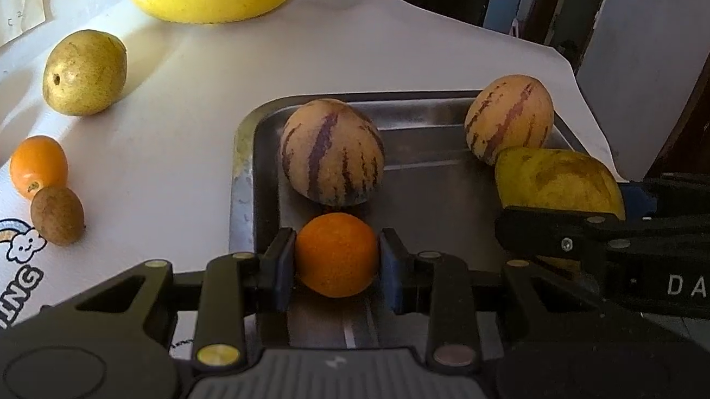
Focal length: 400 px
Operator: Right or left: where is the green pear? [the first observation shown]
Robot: left
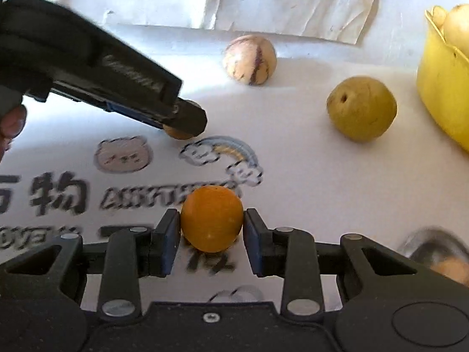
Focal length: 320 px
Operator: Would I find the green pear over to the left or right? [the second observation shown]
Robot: right
